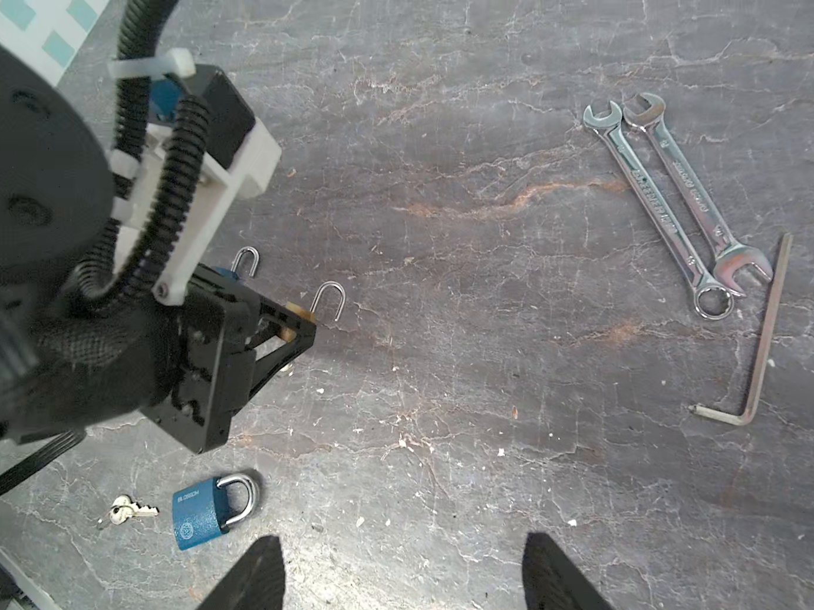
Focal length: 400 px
1. I need the approach-axis distance from the fingertips to the hex key. A rough figure will do.
137 millimeters
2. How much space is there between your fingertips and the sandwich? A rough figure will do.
not in view
